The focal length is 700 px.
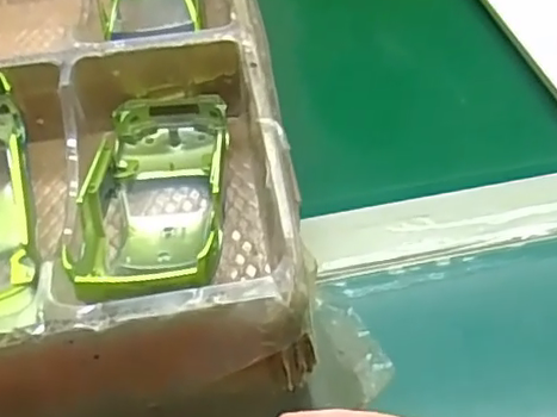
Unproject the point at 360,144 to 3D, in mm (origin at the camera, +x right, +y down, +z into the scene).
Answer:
(52, -40, 444)

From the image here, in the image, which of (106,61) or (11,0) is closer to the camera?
(106,61)

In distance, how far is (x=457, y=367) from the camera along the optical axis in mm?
316

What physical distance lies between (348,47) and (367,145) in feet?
0.276

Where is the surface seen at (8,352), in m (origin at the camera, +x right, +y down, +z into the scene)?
(-0.083, 0.044, 0.216)

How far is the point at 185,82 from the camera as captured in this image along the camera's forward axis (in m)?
0.332

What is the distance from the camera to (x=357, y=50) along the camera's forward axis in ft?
1.590

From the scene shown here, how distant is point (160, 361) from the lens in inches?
9.02

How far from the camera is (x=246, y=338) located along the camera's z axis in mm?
226

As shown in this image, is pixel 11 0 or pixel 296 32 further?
pixel 296 32

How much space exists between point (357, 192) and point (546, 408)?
17.4 cm

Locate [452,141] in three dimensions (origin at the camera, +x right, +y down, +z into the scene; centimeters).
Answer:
(10.8, -4.2, 43.4)

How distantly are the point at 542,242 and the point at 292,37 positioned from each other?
22.7cm

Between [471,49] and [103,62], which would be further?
[471,49]

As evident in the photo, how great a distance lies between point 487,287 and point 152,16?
0.248 metres

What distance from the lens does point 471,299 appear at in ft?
1.105

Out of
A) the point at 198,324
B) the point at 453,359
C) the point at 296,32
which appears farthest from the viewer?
the point at 296,32

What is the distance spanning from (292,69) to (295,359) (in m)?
0.278

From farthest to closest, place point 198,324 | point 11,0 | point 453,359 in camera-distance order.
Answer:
point 11,0 > point 453,359 > point 198,324

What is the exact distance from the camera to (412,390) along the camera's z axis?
0.308 metres

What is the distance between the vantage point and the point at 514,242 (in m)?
0.357

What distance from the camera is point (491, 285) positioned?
0.343 meters

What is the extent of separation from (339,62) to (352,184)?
9.9 cm
